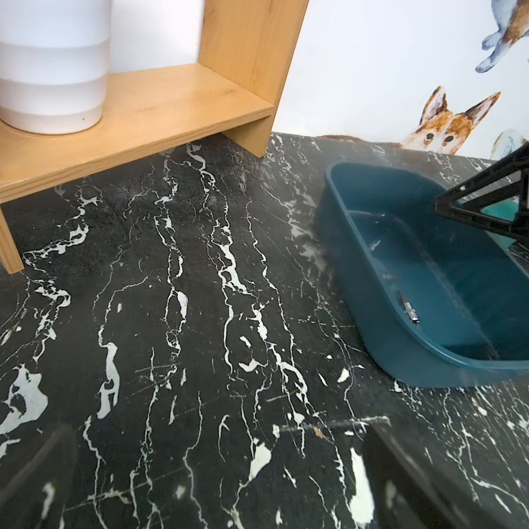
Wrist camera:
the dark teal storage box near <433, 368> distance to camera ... 0.224 m
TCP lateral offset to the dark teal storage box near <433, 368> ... Right 0.155 m
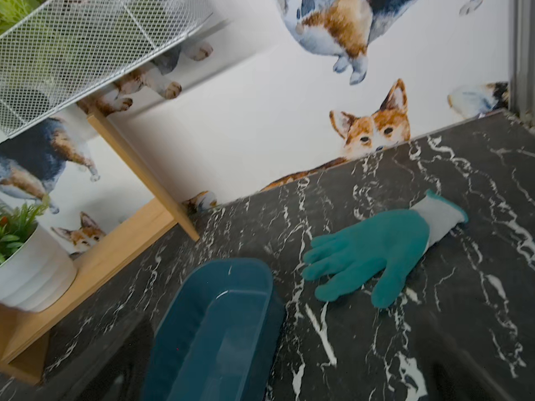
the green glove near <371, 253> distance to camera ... 0.379 m
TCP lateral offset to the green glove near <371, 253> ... Right 0.116 m
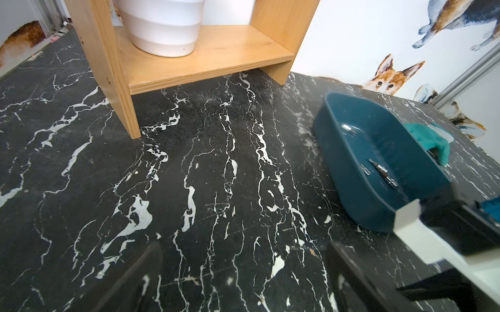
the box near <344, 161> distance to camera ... 0.254 m
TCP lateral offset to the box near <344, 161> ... Right 0.145 m
